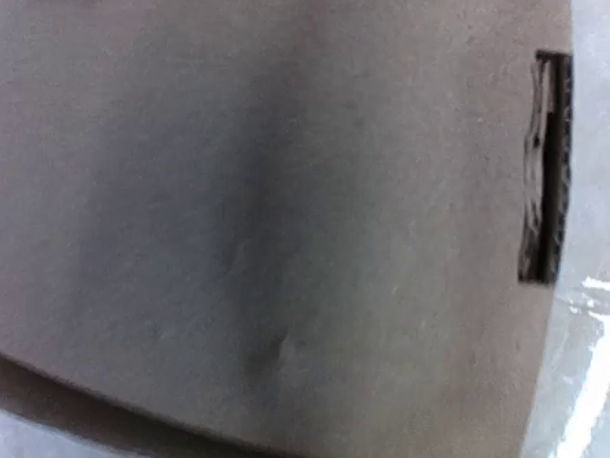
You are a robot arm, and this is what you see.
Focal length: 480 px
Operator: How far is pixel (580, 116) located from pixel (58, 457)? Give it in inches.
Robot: Around 7.8 in
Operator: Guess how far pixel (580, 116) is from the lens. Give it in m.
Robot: Around 0.100 m
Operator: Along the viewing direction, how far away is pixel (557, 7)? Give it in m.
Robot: Around 0.099 m
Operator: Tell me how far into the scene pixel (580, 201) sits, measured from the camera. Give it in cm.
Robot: Around 10.0 cm
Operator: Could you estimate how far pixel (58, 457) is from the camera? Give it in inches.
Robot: Around 5.8 in
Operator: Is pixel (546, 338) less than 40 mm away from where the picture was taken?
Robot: No
